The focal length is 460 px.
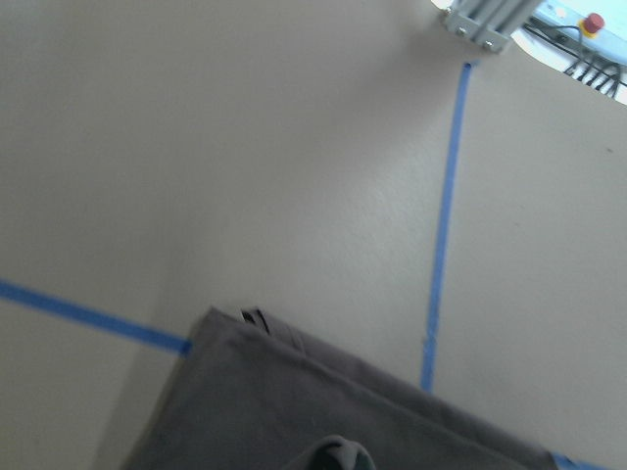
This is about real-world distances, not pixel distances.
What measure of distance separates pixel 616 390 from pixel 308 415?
28.1 cm

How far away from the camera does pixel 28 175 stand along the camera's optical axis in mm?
306

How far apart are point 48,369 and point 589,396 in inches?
16.16

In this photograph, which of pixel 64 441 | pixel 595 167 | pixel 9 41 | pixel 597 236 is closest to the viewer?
pixel 64 441

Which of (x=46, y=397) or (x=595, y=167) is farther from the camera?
(x=595, y=167)

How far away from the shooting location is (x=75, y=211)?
1.010 feet

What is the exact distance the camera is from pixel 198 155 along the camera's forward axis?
34.9 cm

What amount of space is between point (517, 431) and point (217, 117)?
0.34 m

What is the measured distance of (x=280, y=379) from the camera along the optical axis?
309 millimetres

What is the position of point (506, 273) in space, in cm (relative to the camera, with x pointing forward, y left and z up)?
(39.9, -16.8, -3.2)

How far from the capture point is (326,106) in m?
0.40

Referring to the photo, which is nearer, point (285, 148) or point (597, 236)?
point (285, 148)

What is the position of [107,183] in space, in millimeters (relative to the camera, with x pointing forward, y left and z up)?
(321, 145, 38)

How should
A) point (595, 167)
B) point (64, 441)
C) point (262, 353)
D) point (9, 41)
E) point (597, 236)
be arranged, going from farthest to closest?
1. point (595, 167)
2. point (597, 236)
3. point (9, 41)
4. point (262, 353)
5. point (64, 441)

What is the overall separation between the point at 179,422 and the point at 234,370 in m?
0.04

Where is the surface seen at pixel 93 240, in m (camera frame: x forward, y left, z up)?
(0.305, 0.148, -0.002)

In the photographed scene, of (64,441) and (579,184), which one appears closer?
(64,441)

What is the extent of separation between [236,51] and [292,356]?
0.26 metres

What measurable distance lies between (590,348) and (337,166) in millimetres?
274

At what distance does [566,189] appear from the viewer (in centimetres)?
45.7

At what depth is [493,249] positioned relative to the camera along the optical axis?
404mm

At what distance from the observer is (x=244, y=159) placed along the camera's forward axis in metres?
0.36

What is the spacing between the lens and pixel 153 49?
0.37 metres
